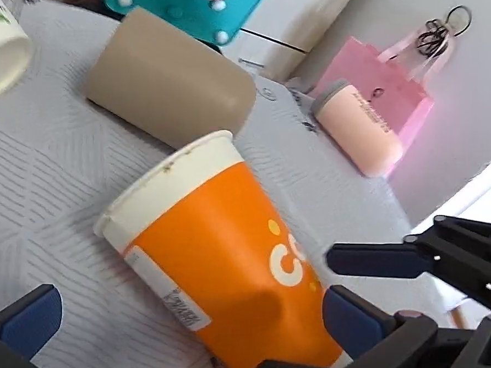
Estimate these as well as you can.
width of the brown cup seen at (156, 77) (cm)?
7.3 centimetres
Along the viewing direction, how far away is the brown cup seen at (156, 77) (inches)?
10.1 inches
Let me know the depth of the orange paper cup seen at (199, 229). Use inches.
6.9 inches
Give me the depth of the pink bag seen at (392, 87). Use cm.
88.3 centimetres
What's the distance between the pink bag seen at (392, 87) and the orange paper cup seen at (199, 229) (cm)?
90.3 centimetres
